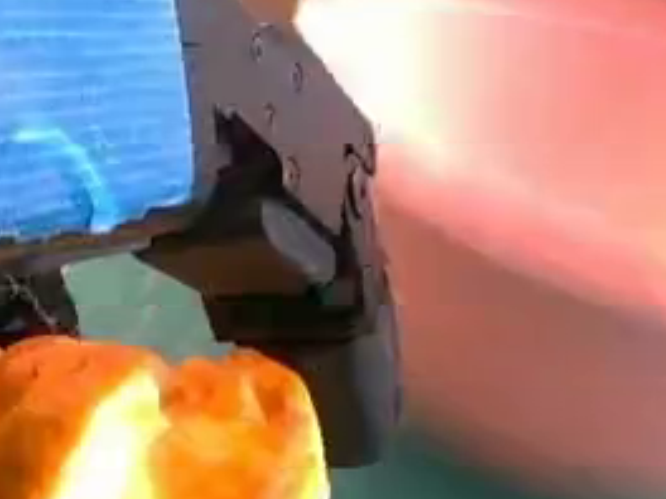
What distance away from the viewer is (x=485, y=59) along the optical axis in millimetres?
362

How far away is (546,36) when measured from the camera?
37.1cm

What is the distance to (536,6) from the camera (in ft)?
1.213

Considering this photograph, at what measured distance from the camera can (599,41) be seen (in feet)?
1.233

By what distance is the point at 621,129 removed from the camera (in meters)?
0.378

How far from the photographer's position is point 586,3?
1.239 feet

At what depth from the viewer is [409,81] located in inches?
13.39

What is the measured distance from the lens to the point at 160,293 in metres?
0.329

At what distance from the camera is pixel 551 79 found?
37.4cm
